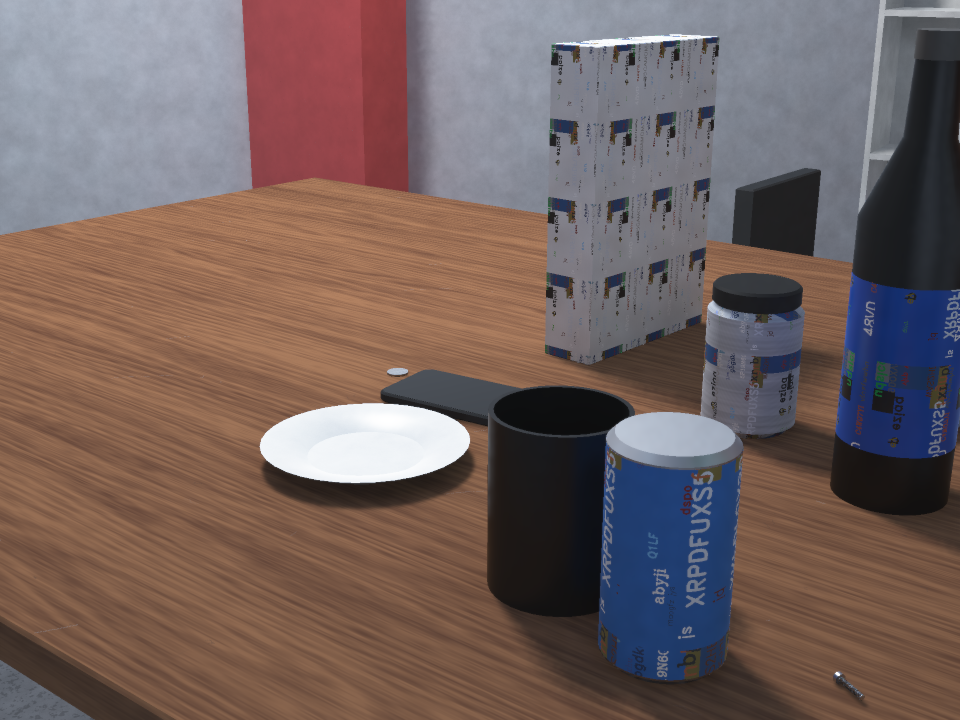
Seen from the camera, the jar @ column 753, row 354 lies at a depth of 88 centimetres.
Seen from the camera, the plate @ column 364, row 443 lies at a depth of 89 centimetres.
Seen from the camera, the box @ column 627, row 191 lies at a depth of 106 centimetres.
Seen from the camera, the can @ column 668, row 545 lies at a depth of 57 centimetres.
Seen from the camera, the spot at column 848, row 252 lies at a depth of 410 centimetres.
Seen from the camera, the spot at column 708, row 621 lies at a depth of 59 centimetres.
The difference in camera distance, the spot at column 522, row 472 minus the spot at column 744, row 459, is -23 centimetres.
